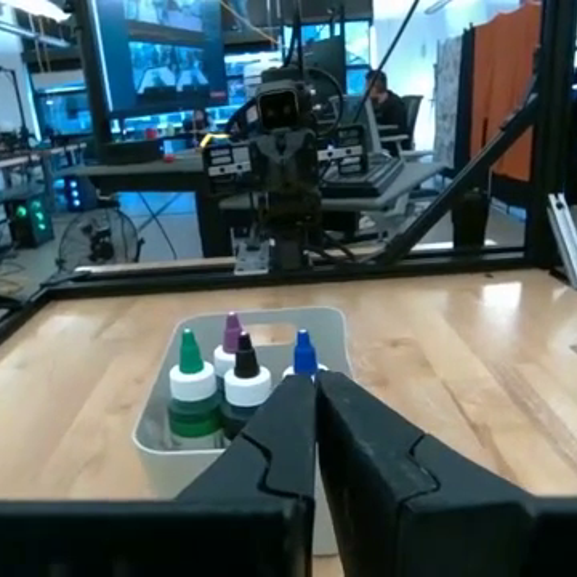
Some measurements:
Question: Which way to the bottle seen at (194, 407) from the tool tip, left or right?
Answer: left

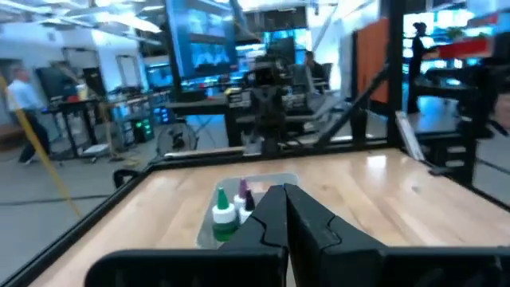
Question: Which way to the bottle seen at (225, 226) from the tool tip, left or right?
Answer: left

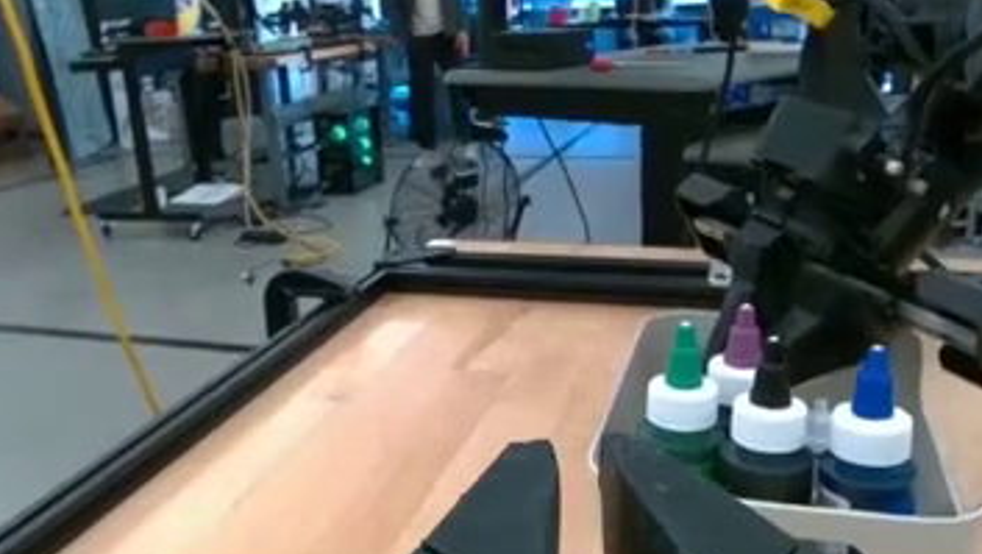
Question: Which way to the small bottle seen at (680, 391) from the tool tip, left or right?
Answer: right

